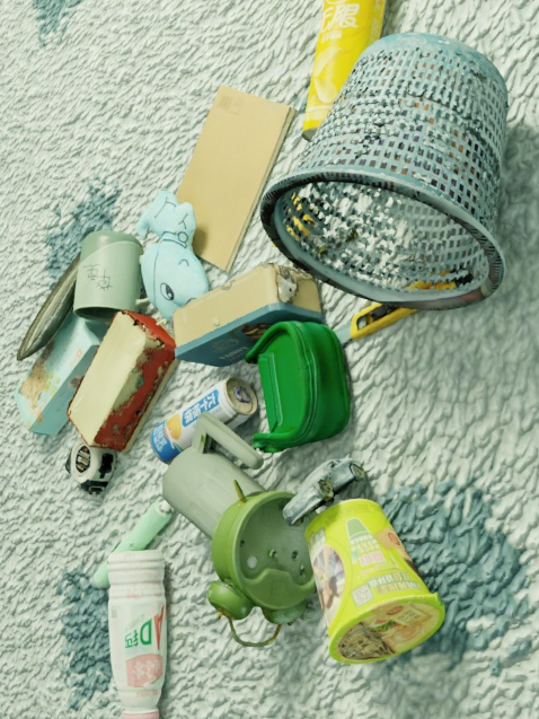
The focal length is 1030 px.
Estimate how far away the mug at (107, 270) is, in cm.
134.7
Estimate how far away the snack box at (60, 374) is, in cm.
140.9
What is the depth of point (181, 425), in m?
1.169
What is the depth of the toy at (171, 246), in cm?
128.7
